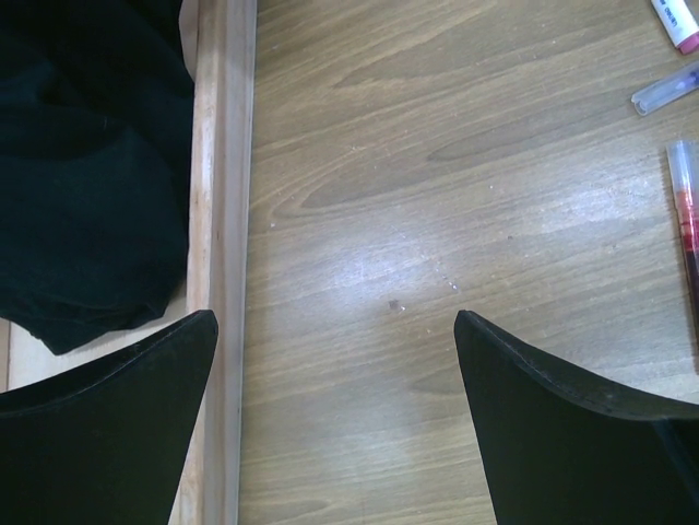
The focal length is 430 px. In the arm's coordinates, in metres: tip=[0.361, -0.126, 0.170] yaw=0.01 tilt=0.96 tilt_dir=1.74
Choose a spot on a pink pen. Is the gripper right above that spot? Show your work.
Pink pen: pixel (678, 21)
Where the gripper would land: (392, 309)
Error right in the image ≈ 0.176 m
Error up in the image ≈ 0.171 m
Image right, in the arm's axes = (cos(yaw), sin(yaw)) = (cos(0.01), sin(0.01)) = (1.000, 0.010)
Image up, in the arm's axes = (-sin(yaw), cos(yaw)) = (-0.010, 1.000)
Move = error right · image right + error up · image up = 0.176 · (1.000, 0.010) + 0.171 · (-0.010, 1.000) = (0.174, 0.173) m
Target = tip + move = (0.361, -0.126) + (0.174, 0.173) = (0.535, 0.047) m
Length of the move = √(0.174² + 0.173²) = 0.245 m
Lined up (within 0.02 m)? 0.245 ≥ 0.02, so no
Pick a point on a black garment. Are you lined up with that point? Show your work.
Black garment: pixel (98, 86)
Where the gripper would land: (392, 309)
Error right in the image ≈ -0.161 m
Error up in the image ≈ 0.132 m
Image right, in the arm's axes = (cos(yaw), sin(yaw)) = (cos(0.01), sin(0.01)) = (1.000, 0.010)
Image up, in the arm's axes = (-sin(yaw), cos(yaw)) = (-0.010, 1.000)
Move = error right · image right + error up · image up = -0.161 · (1.000, 0.010) + 0.132 · (-0.010, 1.000) = (-0.162, 0.130) m
Target = tip + move = (0.361, -0.126) + (-0.162, 0.130) = (0.199, 0.004) m
Length of the move = √((-0.162)² + 0.130²) = 0.208 m
Lined up (within 0.02 m)? 0.208 ≥ 0.02, so no
